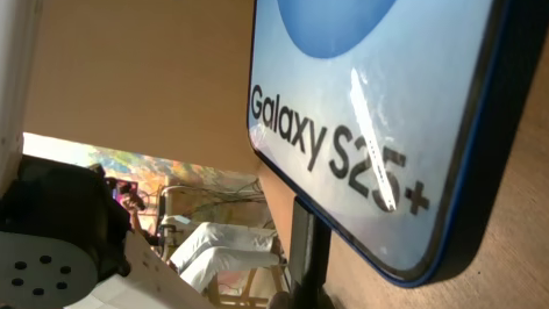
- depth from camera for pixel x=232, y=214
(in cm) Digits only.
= 326.4
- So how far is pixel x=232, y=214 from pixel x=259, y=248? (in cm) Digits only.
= 99.9
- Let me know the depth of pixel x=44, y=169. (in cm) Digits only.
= 29.7
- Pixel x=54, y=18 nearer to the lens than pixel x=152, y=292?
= no
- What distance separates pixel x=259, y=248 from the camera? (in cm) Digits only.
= 230.4
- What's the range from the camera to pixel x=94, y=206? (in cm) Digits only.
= 28.3
